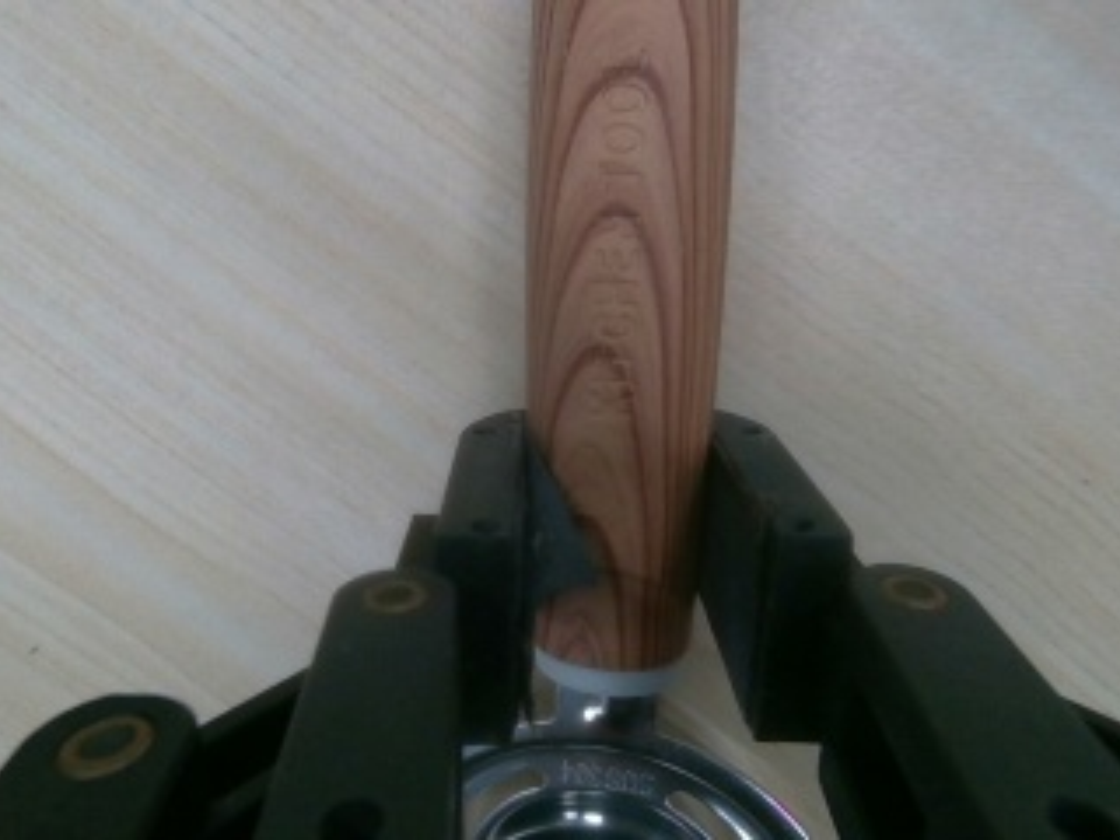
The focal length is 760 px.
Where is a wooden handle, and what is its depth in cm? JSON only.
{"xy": [631, 57], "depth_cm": 7.3}
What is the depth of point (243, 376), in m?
0.118
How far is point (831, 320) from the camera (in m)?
0.107
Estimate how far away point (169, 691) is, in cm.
13.4
